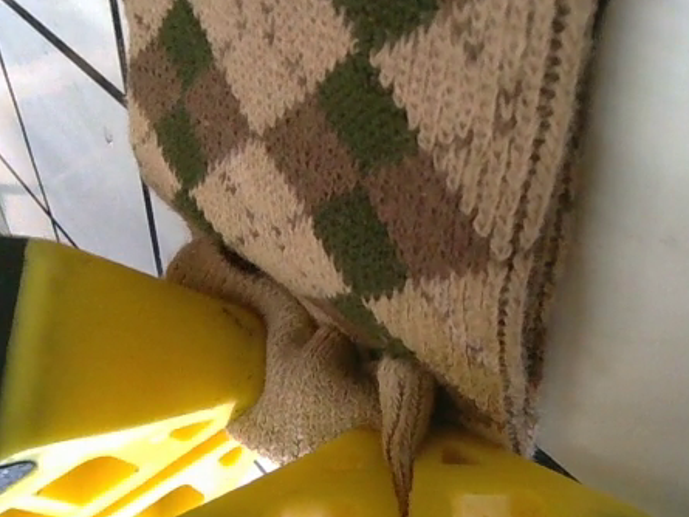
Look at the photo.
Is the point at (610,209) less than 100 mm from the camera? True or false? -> true
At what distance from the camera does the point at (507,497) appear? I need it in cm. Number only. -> 7.0
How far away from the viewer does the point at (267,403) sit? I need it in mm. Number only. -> 101
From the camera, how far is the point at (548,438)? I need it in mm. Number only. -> 81
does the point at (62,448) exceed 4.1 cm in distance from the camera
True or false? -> true
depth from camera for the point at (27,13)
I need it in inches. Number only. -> 6.8
